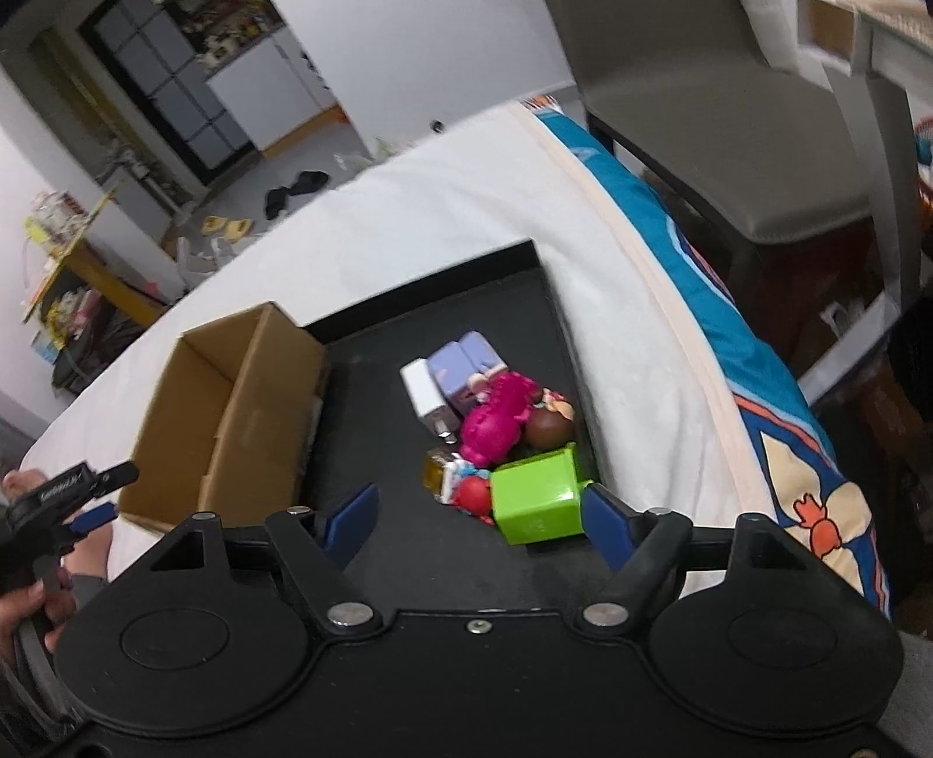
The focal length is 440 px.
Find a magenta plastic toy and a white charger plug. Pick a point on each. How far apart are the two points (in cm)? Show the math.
Magenta plastic toy: at (496, 414), depth: about 27.6 cm
White charger plug: at (426, 391), depth: about 30.2 cm
Difference in the image plane: about 5.0 cm
Depth difference = 30.2 - 27.6 = 2.6 cm
Distance = sqrt(difference in the image plane^2 + depth difference^2) = sqrt(5.0^2 + 2.6^2) = 5.6 cm
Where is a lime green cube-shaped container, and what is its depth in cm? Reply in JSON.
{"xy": [534, 496], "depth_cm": 22.6}
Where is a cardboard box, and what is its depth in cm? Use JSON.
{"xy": [234, 403], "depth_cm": 27.7}
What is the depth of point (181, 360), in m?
0.372
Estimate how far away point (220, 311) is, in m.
0.574
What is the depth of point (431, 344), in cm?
36.9
